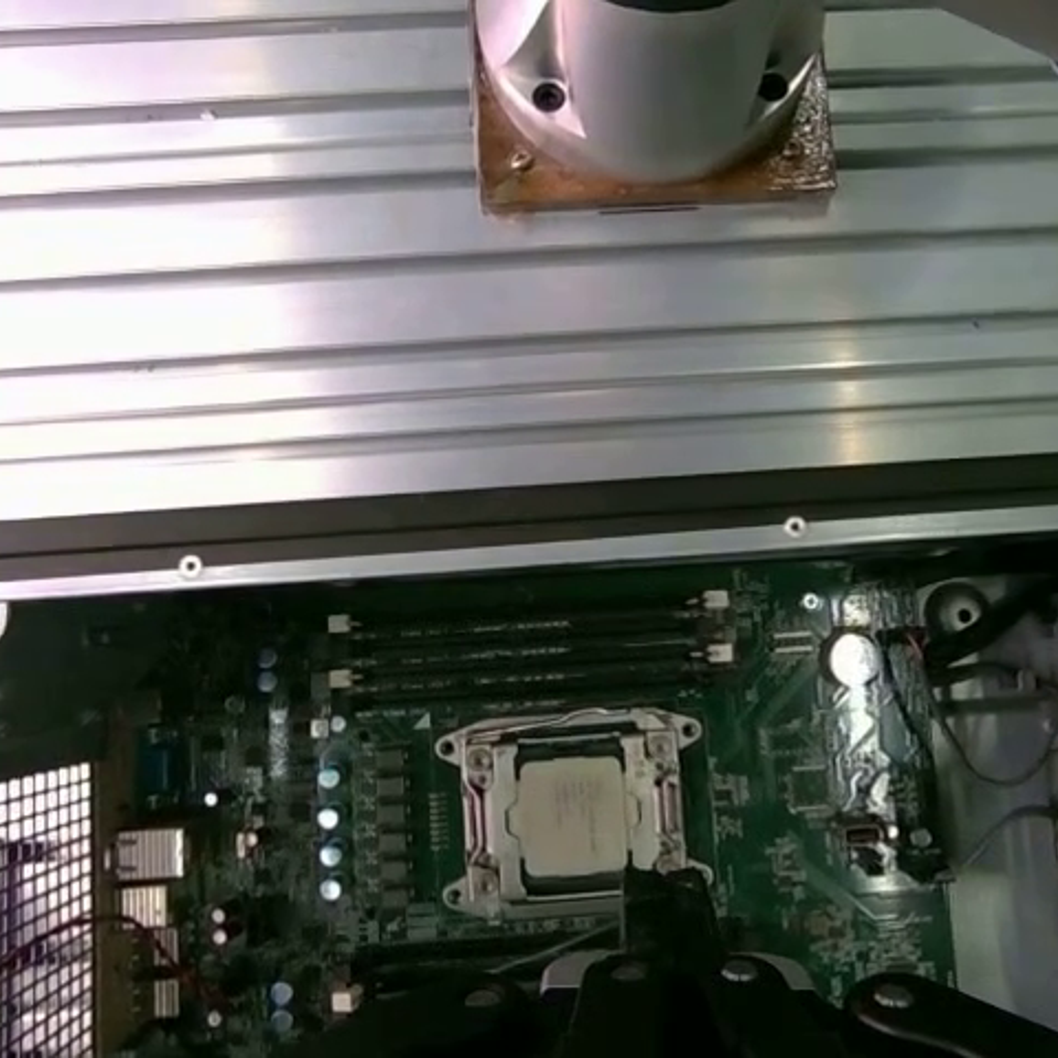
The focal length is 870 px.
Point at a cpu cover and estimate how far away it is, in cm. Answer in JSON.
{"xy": [477, 814], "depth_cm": 33.0}
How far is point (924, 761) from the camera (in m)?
0.344
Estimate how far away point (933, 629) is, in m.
0.366
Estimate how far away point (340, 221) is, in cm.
39.2
